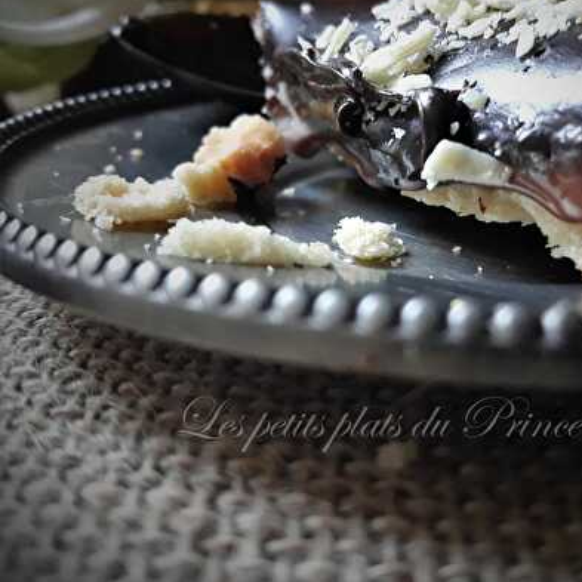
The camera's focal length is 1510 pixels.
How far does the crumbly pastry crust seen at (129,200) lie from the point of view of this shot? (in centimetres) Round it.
Roughly 26 centimetres.
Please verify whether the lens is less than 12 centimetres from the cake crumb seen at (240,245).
No
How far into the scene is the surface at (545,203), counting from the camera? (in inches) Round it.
Roughly 9 inches.
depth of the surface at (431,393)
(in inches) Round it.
Looks like 9 inches.
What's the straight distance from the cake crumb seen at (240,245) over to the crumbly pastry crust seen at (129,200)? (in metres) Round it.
I'd say 0.03 metres.
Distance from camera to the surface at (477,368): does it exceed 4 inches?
Yes
